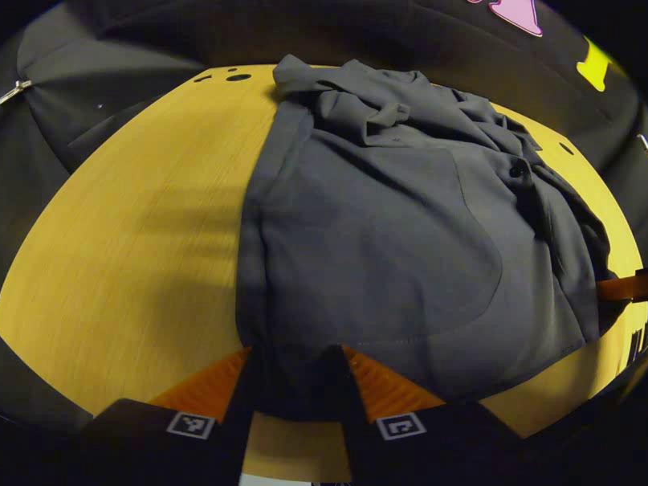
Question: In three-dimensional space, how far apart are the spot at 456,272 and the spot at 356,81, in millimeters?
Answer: 253 millimeters.

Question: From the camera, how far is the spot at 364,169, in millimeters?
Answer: 224 millimeters.

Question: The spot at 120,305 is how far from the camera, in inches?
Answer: 5.5 inches.

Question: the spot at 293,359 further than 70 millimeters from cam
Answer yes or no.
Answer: Yes.

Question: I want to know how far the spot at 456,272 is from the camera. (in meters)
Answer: 0.170 meters.

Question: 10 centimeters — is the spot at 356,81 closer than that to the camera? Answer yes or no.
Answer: No.

